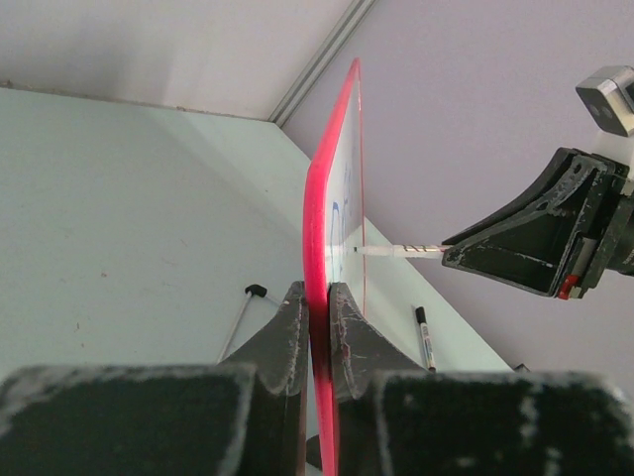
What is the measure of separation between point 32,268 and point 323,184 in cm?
31.1

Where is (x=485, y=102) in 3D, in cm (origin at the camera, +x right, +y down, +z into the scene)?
(30.6, -24.5, 76.2)

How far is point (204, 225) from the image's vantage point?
1.676 ft

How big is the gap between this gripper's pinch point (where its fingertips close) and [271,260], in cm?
40.2

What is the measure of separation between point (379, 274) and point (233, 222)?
27.2cm

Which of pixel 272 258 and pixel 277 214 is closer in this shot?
pixel 272 258

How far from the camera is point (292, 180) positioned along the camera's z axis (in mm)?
773

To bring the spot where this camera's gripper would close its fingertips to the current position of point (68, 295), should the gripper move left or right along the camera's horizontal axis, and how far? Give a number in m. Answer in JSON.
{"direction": "left", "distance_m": 0.196}

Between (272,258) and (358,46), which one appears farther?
(358,46)

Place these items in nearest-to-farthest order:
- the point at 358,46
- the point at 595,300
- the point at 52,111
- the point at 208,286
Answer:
the point at 208,286 < the point at 52,111 < the point at 595,300 < the point at 358,46

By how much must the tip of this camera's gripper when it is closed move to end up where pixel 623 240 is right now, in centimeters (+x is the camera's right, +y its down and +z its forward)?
(20.3, -1.8, 12.9)

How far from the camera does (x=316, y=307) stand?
11.7 cm

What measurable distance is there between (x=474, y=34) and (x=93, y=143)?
650mm

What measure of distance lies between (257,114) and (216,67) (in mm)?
210

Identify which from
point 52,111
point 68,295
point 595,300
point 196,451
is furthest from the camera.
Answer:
point 595,300

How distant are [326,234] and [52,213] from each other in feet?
1.17

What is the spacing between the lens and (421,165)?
83.1cm

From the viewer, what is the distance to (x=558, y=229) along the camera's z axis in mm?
292

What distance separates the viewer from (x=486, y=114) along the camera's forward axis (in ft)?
2.51

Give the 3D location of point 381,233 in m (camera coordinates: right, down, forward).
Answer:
(0.135, -0.009, 0.886)

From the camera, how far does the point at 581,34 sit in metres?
0.68

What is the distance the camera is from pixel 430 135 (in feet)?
2.67

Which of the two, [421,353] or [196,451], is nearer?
[196,451]

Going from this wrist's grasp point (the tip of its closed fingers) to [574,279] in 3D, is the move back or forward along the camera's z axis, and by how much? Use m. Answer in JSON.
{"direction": "forward", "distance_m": 0.142}

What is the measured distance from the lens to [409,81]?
0.82 m

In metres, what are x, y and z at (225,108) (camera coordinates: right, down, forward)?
(-0.172, -0.243, 0.806)
